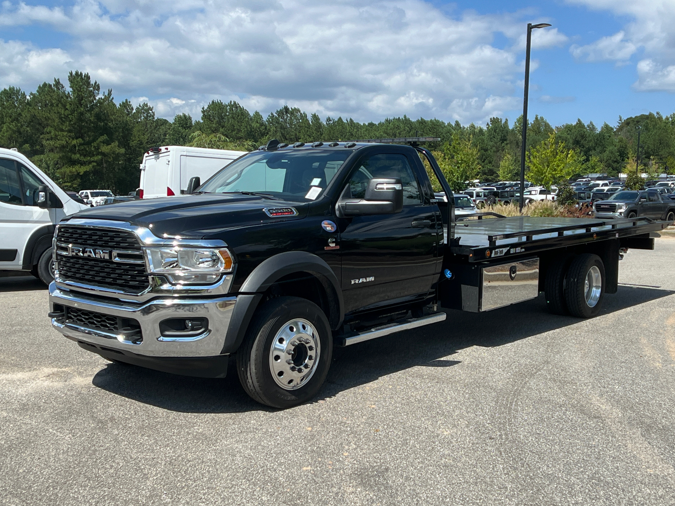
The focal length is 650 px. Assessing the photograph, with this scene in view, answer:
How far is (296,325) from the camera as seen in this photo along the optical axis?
186 inches

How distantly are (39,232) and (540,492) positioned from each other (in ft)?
29.1

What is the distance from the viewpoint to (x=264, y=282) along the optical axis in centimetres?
446

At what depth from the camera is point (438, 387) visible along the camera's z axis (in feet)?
17.4

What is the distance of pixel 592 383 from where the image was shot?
5.43 m

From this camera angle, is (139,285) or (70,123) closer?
(139,285)

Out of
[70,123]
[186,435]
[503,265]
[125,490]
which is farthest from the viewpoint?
[70,123]

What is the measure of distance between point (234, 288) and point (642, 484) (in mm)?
2734

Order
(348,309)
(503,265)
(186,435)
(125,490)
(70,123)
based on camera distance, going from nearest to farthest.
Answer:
1. (125,490)
2. (186,435)
3. (348,309)
4. (503,265)
5. (70,123)

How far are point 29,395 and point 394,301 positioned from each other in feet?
10.1

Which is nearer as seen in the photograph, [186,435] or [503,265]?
[186,435]

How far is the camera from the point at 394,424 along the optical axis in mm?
4445

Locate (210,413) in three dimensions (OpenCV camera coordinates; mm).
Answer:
(-918, 1165, 4662)

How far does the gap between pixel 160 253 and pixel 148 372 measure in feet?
6.03

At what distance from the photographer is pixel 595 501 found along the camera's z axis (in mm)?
3358

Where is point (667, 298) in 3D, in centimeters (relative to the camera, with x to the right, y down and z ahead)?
(493, 68, 960)

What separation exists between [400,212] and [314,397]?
1.83m

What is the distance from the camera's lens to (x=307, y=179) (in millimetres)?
5549

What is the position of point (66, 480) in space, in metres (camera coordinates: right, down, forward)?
(-1.51, 1.26, 3.58)

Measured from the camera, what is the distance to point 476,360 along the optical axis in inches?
242

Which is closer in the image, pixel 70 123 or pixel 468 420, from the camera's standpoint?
pixel 468 420

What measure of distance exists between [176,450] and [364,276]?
2136 mm

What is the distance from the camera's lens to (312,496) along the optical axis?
11.2 feet
